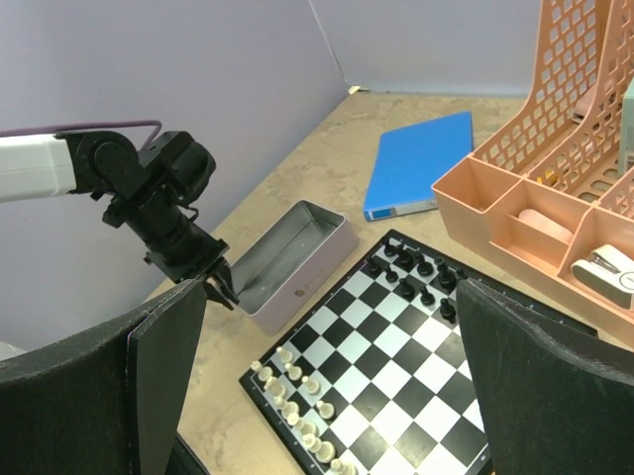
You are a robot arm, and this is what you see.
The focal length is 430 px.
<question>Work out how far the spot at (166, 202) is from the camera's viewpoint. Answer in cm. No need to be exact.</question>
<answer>49cm</answer>
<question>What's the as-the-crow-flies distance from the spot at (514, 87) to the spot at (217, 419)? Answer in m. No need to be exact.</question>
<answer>0.68m</answer>
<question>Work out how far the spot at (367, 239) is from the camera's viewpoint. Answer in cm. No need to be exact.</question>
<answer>62cm</answer>
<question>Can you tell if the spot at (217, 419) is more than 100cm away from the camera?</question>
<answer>no</answer>
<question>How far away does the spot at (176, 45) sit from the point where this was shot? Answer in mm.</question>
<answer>733mm</answer>
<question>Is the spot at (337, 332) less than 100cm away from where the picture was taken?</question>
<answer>yes</answer>
